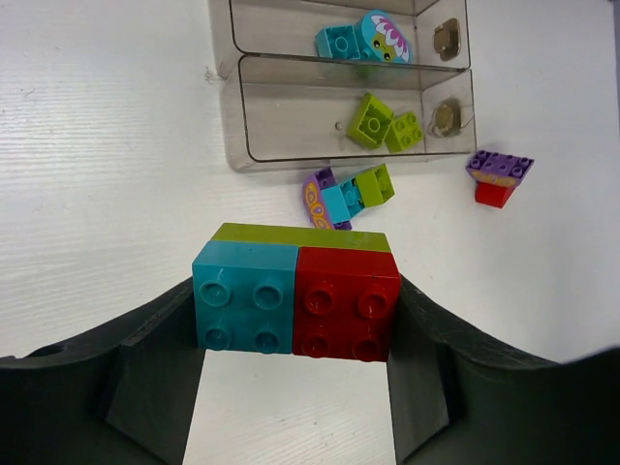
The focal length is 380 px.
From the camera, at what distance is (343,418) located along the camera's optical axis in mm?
381

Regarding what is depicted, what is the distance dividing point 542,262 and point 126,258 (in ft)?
1.656

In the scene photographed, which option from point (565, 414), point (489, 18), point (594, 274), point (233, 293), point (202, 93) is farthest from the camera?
point (594, 274)

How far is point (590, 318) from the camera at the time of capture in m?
0.552

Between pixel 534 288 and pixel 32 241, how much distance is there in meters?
0.553

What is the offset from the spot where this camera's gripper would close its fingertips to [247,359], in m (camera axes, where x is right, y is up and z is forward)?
(-0.047, -0.091, 0.189)

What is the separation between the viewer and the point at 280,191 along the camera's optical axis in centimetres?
34.7

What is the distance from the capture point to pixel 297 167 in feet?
1.115

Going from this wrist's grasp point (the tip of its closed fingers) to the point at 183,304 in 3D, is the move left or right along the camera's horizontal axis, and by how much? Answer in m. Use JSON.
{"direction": "left", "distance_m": 0.031}

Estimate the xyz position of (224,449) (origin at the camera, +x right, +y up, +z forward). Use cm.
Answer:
(-7.2, -18.6, 33.2)

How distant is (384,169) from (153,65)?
0.703 feet

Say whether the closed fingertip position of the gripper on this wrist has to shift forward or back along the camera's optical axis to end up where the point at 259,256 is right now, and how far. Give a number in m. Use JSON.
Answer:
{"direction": "back", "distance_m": 0.033}

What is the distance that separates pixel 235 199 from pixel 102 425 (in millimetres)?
272

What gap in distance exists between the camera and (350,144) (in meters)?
0.375

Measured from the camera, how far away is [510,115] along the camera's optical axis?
0.472 meters

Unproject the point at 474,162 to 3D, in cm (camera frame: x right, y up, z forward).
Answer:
(19.5, 8.9, 43.8)

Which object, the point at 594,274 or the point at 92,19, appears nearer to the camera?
the point at 92,19

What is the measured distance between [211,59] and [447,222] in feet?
0.977

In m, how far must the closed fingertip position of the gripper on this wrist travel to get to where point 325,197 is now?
0.184

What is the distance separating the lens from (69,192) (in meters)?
0.278

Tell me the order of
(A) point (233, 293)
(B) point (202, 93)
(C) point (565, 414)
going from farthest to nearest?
(B) point (202, 93), (A) point (233, 293), (C) point (565, 414)

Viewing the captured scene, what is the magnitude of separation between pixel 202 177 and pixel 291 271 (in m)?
0.232

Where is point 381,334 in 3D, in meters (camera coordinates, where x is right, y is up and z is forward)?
(0.023, -0.030, 0.118)

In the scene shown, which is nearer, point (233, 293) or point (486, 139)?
point (233, 293)

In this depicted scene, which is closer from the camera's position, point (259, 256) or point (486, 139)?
point (259, 256)

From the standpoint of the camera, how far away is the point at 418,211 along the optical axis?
1.358 feet

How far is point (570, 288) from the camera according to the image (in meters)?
0.531
